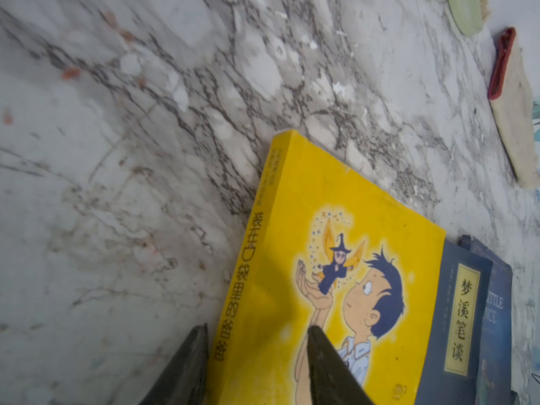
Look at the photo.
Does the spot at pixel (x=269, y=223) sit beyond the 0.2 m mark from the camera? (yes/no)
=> No.
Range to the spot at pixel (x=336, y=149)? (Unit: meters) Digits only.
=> 0.150
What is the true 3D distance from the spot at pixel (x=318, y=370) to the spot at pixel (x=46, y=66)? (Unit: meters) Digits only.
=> 0.129
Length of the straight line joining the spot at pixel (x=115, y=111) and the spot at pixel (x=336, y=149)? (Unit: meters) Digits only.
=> 0.122
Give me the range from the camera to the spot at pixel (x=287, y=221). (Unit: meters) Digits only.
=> 0.099
